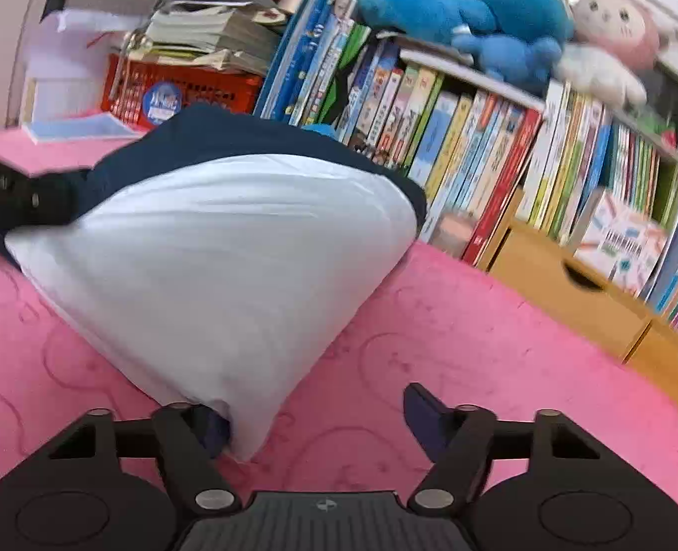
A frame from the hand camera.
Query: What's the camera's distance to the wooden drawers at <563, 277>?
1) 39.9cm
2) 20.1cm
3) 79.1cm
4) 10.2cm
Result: 1) 39.9cm
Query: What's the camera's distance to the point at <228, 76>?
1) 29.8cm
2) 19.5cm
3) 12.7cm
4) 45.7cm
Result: 4) 45.7cm
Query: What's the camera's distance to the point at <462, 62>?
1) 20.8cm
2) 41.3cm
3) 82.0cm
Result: 2) 41.3cm
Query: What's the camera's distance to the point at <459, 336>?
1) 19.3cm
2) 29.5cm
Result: 2) 29.5cm
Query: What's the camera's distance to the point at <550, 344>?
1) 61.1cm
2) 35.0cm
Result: 2) 35.0cm
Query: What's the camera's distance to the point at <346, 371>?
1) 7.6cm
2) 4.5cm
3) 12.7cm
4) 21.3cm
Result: 4) 21.3cm
